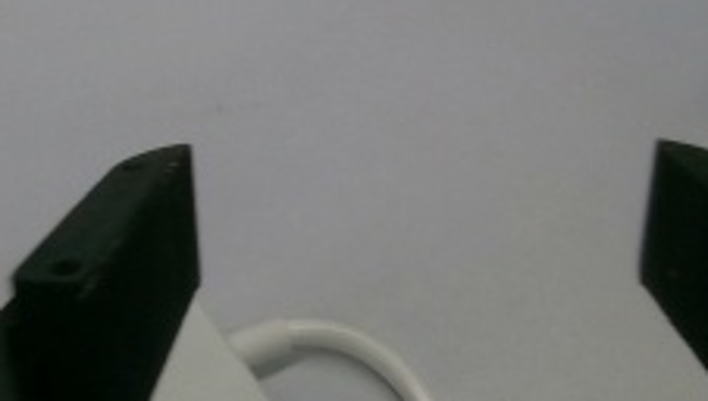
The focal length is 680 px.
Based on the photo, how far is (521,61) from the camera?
1.093 ft

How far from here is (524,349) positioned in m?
0.211

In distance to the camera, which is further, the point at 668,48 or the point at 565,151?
the point at 668,48

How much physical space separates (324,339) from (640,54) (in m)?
0.267

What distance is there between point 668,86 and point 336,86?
179 millimetres

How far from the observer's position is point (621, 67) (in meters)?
0.349

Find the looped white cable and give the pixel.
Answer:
(408, 383)

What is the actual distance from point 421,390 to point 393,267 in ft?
0.153

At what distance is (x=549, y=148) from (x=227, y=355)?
0.581 feet

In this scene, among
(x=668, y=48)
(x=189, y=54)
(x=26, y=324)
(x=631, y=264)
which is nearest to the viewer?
(x=26, y=324)

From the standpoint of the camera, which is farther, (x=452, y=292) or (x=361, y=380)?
(x=452, y=292)

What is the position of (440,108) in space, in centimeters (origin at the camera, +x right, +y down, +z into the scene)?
(3.7, -4.0, 29.0)

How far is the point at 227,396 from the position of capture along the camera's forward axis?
15.4 cm

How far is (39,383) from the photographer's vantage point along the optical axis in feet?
0.219

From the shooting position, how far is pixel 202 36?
0.957 ft

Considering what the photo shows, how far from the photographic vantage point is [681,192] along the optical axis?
0.307 ft

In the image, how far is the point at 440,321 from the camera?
0.212 meters

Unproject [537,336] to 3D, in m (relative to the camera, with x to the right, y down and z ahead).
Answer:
(0.057, 0.042, 0.215)
